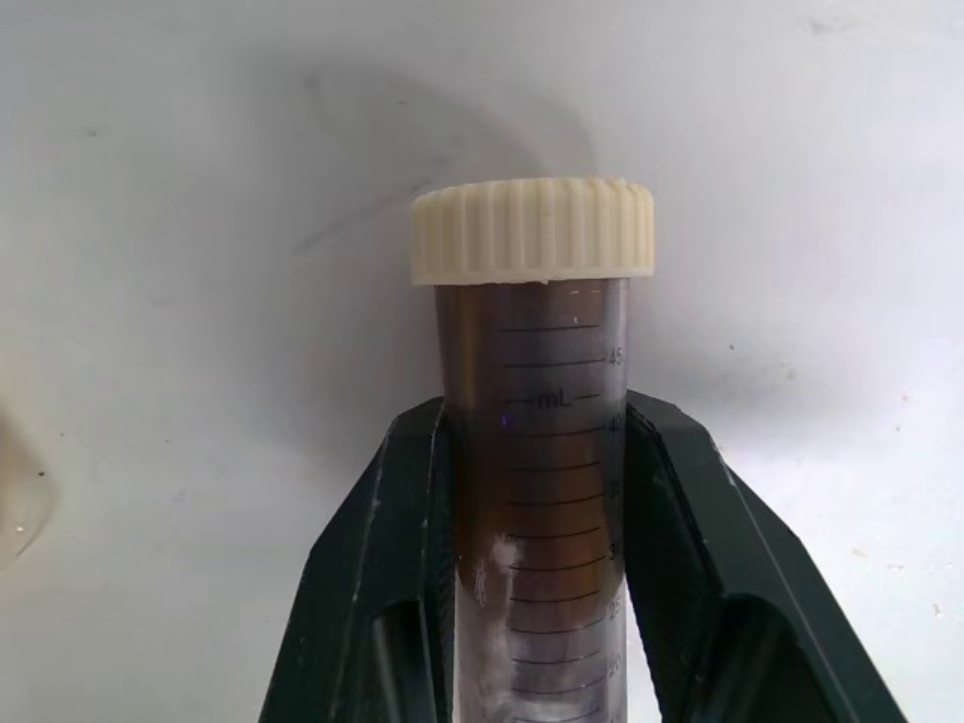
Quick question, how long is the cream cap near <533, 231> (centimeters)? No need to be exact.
3 centimeters

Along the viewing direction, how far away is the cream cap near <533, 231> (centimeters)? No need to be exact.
7 centimeters

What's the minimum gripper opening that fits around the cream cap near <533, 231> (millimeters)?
12 millimeters

